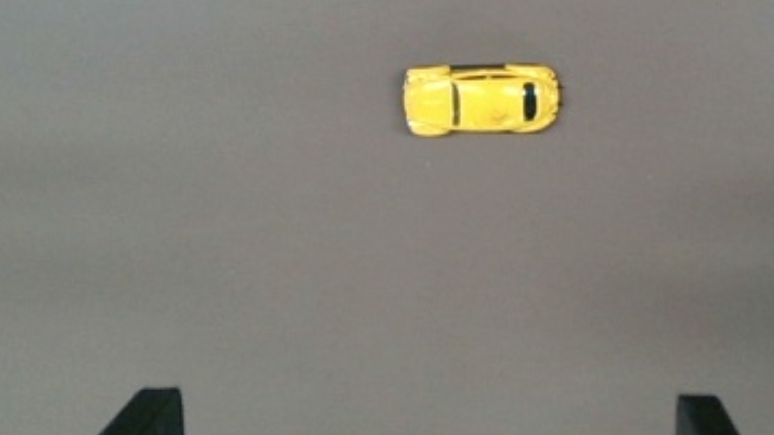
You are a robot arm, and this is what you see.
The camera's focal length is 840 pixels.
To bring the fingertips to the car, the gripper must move 6mm right, 18mm up and 400mm forward.
